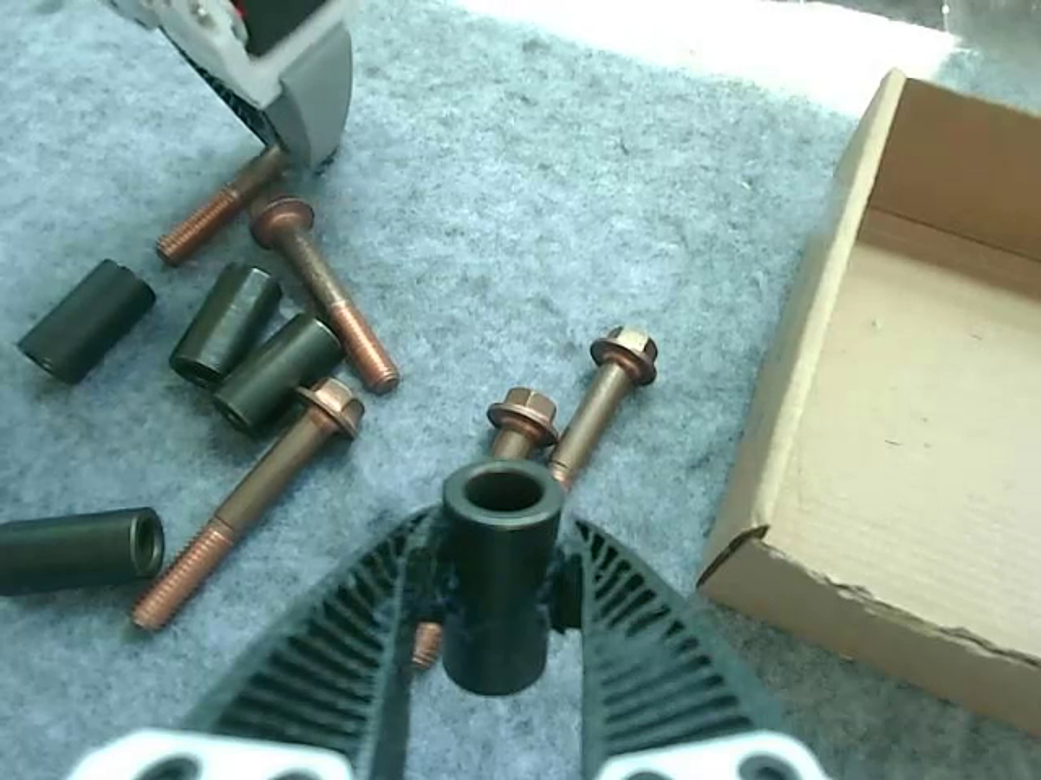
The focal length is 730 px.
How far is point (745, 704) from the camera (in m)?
0.084
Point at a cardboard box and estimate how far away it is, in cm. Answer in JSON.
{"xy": [875, 532], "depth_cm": 19.6}
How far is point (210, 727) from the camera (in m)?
0.078
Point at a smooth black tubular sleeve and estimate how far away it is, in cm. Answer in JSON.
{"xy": [103, 307], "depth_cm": 20.7}
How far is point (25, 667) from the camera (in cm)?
17.3
